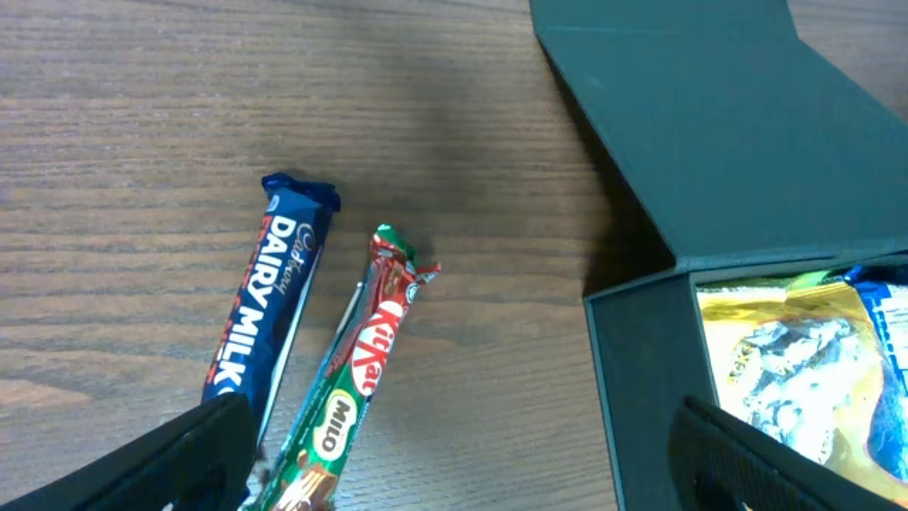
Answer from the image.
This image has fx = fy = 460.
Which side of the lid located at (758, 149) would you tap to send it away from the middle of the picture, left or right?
Left.
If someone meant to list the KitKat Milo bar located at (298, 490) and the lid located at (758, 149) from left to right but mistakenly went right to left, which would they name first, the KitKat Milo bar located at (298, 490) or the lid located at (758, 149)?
The lid.
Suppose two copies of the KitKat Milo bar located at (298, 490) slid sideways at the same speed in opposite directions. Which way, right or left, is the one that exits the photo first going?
Left.
